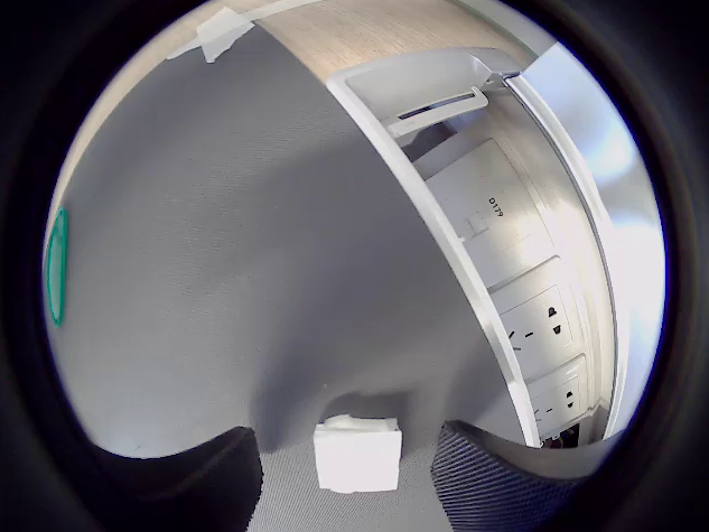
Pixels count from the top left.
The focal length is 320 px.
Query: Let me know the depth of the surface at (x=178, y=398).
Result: 8.0 cm
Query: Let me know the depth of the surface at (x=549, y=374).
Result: 18.6 cm
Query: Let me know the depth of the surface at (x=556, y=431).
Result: 18.8 cm
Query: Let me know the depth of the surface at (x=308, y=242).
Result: 8.6 cm
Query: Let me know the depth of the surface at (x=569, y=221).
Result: 15.5 cm
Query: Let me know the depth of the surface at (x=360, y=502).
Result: 7.9 cm
